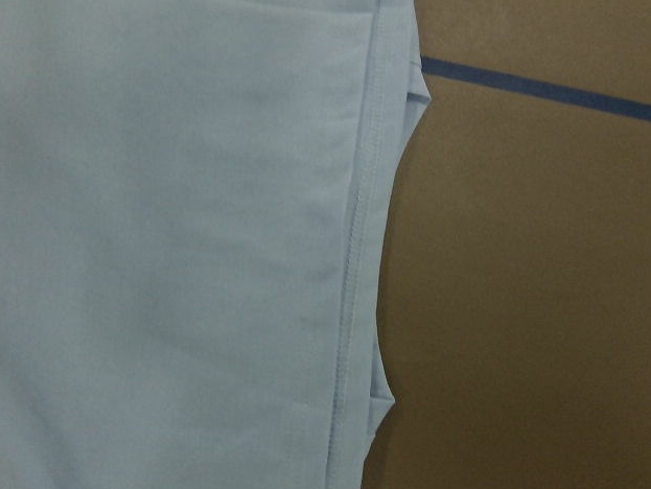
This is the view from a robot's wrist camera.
what is distance between point x=210, y=258 and point x=605, y=355
Give it in cm. Roughly is fine. Tell me briefly.

About 21 centimetres apart.

For this image, determine the depth of point x=618, y=434. Give it in cm. Roughly is fine. Tell me briefly.

The depth is 24 centimetres.

If you measured straight from point x=618, y=434 to point x=55, y=444 with a ruler, what would you get (cm)? Roughly is fine. Tell me briefly.

Estimated: 28 centimetres.

From this vantage point, how far off is point x=23, y=230 (cm)? Roughly is fine. Tell me briefly.

About 24 centimetres.

Using depth, how far is point x=124, y=443 from point x=23, y=230 (cm)? Roughly is fine. Tell me briefly.

My estimate is 12 centimetres.

As seen in the photo, which lies farther from the camera: point x=573, y=126 or point x=124, y=443? Tell me briefly.

Point x=573, y=126 is further away.

distance camera point x=605, y=355
Give it in cm. Roughly is fine. Tell me briefly.

It's 25 centimetres away.

